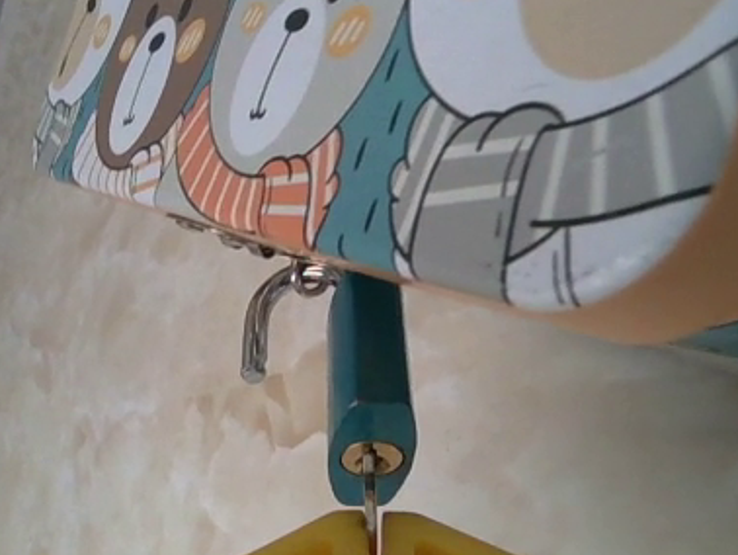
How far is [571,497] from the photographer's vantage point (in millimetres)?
136

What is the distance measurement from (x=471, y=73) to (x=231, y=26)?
5.6cm

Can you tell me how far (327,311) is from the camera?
8.01 inches

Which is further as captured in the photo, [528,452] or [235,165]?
[528,452]

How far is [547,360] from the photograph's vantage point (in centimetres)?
14.7

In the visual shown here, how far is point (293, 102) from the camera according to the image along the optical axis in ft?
0.317

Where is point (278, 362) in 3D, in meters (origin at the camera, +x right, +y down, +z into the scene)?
(-0.025, 0.023, 0.214)

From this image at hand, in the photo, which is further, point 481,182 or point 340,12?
point 340,12

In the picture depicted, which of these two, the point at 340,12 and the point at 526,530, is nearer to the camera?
the point at 340,12

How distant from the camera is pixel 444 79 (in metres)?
0.076

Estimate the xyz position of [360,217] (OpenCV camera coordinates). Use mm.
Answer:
(-1, -6, 80)

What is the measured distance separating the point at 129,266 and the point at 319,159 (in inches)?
9.41

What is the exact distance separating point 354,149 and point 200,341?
17.9cm

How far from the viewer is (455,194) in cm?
7.1

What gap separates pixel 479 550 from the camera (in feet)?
0.264

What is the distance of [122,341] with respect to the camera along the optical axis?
0.299 meters
